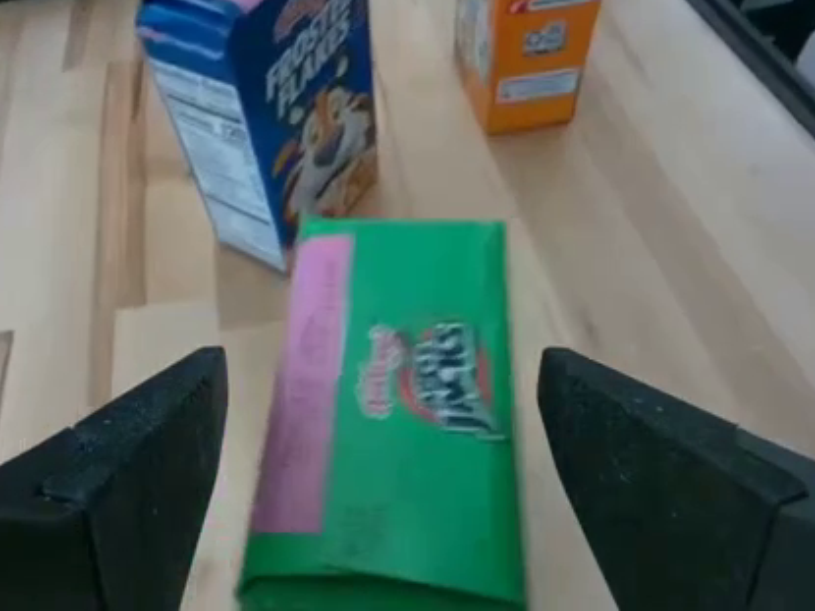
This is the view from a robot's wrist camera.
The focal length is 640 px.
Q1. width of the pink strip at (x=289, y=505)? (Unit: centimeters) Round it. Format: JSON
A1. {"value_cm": 1}

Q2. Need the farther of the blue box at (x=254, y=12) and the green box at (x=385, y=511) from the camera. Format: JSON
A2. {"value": "blue box"}

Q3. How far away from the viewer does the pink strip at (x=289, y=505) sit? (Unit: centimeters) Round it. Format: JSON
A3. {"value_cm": 9}

